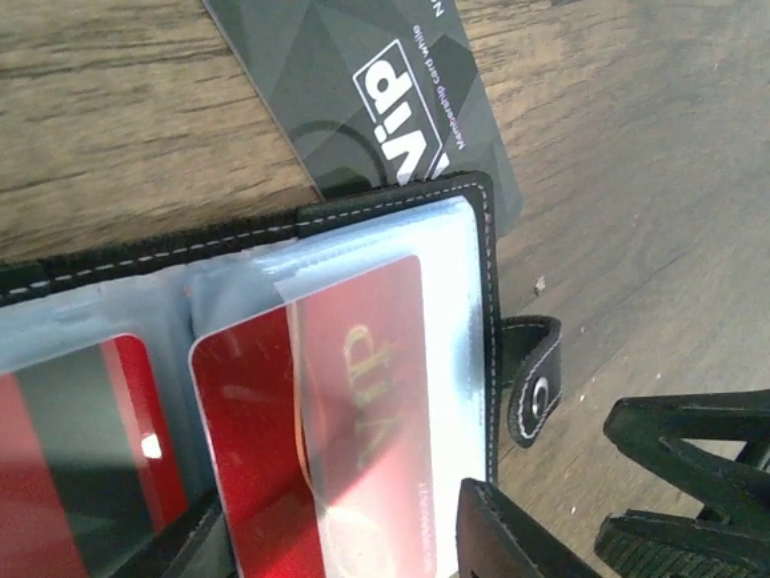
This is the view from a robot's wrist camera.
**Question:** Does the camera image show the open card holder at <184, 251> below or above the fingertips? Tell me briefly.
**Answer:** In the camera image, the open card holder at <184, 251> is above the fingertips.

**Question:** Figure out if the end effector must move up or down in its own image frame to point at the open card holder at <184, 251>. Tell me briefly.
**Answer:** It has to go up to point at the open card holder at <184, 251>.

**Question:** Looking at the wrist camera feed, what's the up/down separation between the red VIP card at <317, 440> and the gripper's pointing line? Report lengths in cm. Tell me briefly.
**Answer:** Go 1.3 cm up.

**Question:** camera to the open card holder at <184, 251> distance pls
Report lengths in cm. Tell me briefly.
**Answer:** Looks like 8.3 cm.

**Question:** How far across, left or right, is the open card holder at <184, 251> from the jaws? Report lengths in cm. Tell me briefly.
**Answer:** 2.7 cm left, more or less.

